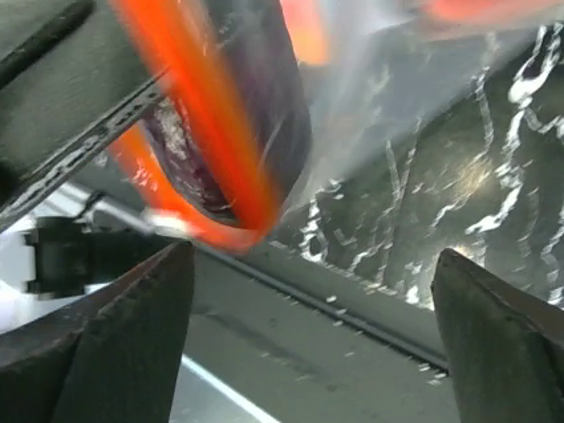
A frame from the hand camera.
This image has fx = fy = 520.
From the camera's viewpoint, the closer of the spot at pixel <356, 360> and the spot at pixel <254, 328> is the spot at pixel <356, 360>.
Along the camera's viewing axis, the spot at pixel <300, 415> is 49.0cm out.
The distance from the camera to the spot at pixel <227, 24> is 10.7cm.
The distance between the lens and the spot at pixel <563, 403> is 7.0cm.
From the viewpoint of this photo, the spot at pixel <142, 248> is 64.6cm away.
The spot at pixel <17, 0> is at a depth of 10.1cm.
